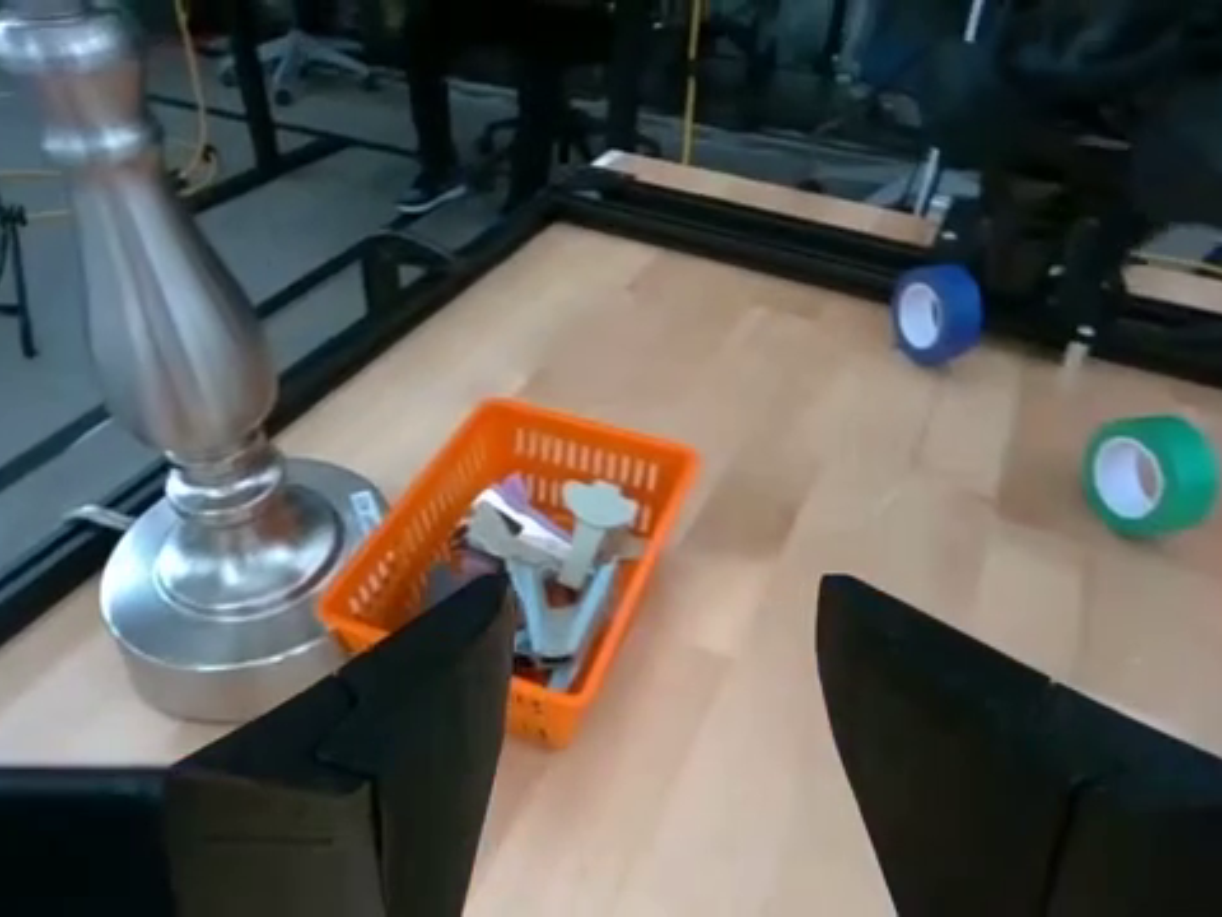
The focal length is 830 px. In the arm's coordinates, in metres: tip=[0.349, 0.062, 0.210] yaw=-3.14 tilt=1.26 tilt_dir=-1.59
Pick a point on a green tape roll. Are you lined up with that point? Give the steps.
Green tape roll: at (1151, 459)
Where the gripper would land if lowered straight down: below the picture
Error right in the picture ~ 0.283 m
Error up in the picture ~ 0.256 m
Picture right, in the arm's axes = (cos(yaw), sin(yaw)) = (cos(-3.14), sin(-3.14)) = (-1.000, -0.002)
Picture up, in the arm's axes = (-sin(yaw), cos(yaw)) = (0.002, -1.000)
Move = error right * picture right + error up * picture up = 0.283 * (-1.000, -0.002) + 0.256 * (0.002, -1.000) = (-0.282, -0.257) m
New position = tip + move = (0.349, 0.062) + (-0.282, -0.257) = (0.067, -0.195) m
Distance to move = sqrt((-0.282)**2 + (-0.257)**2) = 0.382 m
Lined up (within 0.02 m)? 0.382 >= 0.02, so no
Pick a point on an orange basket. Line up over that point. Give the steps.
Orange basket: at (523, 441)
Where the gripper would land if lowered straight down: below the picture
Error right in the picture ~ -0.034 m
Error up in the picture ~ 0.263 m
Picture right, in the arm's axes = (cos(yaw), sin(yaw)) = (cos(-3.14), sin(-3.14)) = (-1.000, -0.002)
Picture up, in the arm's axes = (-sin(yaw), cos(yaw)) = (0.002, -1.000)
Move = error right * picture right + error up * picture up = -0.034 * (-1.000, -0.002) + 0.263 * (0.002, -1.000) = (0.035, -0.263) m
New position = tip + move = (0.349, 0.062) + (0.035, -0.263) = (0.384, -0.201) m
Distance to move = sqrt(0.035**2 + (-0.263)**2) = 0.265 m
Lined up before the move (within 0.02 m)? 0.265 >= 0.02, so no
